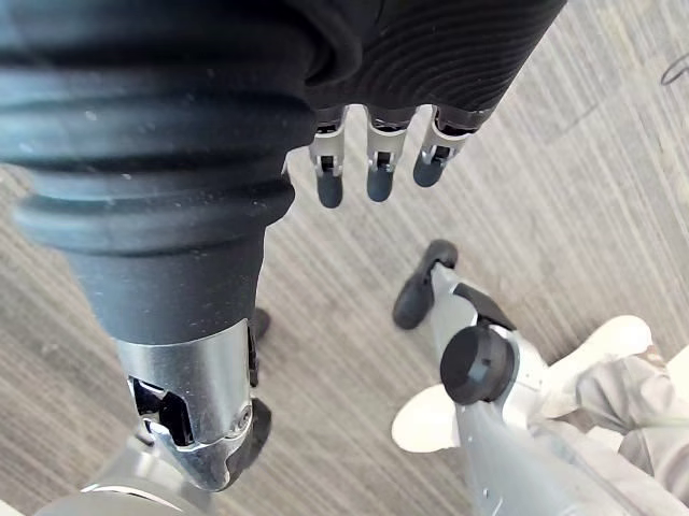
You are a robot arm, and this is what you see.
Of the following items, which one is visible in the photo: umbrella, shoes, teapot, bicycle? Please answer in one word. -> Shoes
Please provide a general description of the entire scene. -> The photo looks down past a dark robotic hand with metallic finger joints towards a streaked greyish-brown floor. Below it are a light-coloured robotic leg with a dark foot and, at the lower right, a person in white shoes and pale trousers.
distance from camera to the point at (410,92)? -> 9.3 cm
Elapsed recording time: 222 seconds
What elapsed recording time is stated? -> 222 seconds
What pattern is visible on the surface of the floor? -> Streaky, roughly parallel lines
